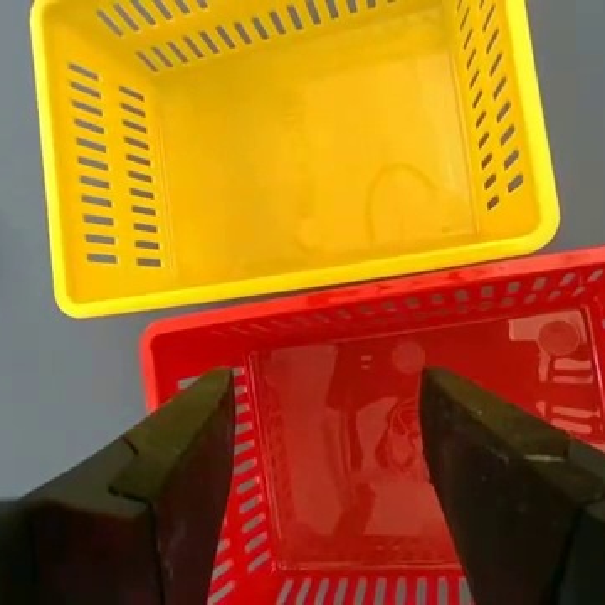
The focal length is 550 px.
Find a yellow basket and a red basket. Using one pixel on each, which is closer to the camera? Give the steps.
Yellow basket: at (293, 143), depth ≈ 21.6 cm
Red basket: at (580, 330), depth ≈ 18.3 cm
Comparison: 18.3 < 21.6
Closer: red basket
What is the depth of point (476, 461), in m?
0.082
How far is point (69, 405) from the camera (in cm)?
25.5
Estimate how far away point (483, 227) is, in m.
0.187
